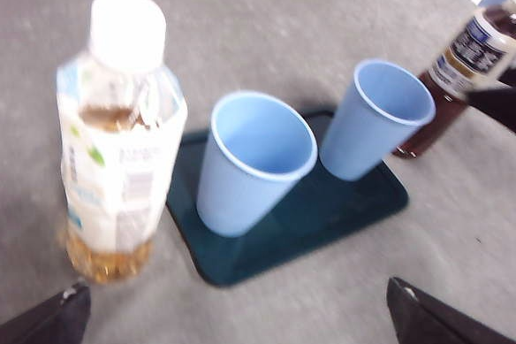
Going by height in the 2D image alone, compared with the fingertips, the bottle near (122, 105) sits higher.
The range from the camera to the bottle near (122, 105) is 7 in.
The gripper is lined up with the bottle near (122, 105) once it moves 2 in left and 2 in up.
